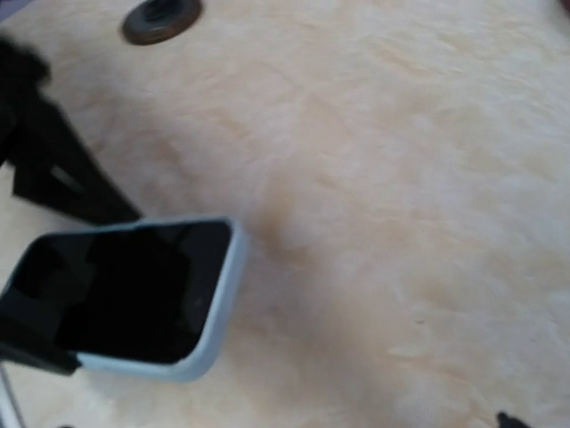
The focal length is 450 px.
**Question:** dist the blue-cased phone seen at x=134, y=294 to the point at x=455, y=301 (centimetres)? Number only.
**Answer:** 16.9

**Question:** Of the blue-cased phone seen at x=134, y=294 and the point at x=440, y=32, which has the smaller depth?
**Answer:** blue-cased phone seen at x=134, y=294

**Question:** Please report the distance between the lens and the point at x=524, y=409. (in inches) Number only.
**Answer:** 8.0

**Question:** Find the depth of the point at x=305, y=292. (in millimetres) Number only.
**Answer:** 261

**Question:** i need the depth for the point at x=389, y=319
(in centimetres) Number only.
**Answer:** 24.3

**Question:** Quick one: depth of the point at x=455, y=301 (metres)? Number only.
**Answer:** 0.241

